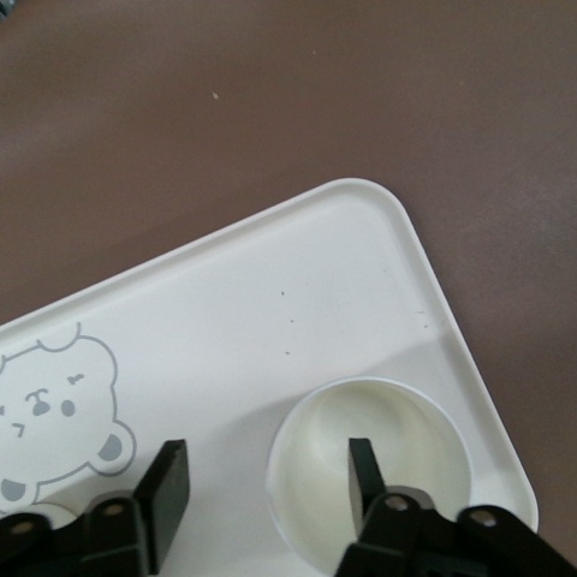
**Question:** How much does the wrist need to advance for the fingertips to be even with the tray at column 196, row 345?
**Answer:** 10.7cm

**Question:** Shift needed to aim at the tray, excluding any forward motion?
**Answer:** 4.6cm left / 1.6cm up

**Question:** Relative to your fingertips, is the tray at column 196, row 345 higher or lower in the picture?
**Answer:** higher

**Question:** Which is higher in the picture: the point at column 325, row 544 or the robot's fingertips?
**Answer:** the robot's fingertips

